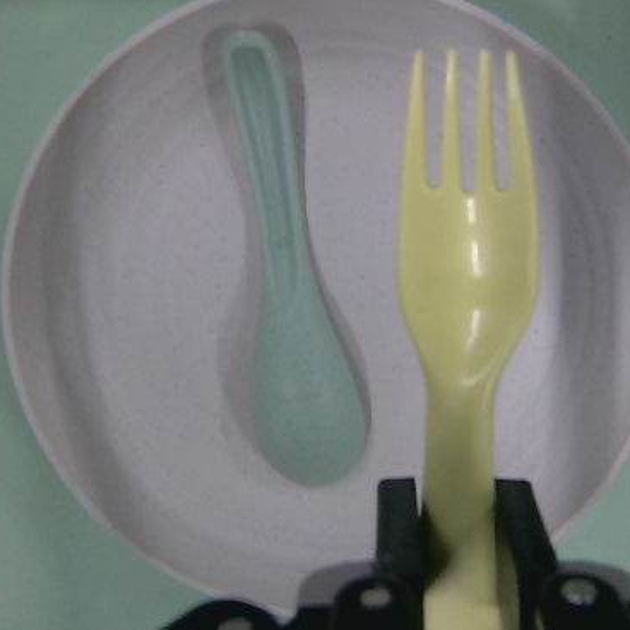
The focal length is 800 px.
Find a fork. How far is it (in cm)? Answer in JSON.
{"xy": [469, 240], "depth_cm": 16.1}
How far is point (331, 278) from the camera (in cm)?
25.4
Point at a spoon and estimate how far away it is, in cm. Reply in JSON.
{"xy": [307, 399], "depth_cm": 26.0}
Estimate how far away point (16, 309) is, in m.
0.235
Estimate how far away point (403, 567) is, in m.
0.124
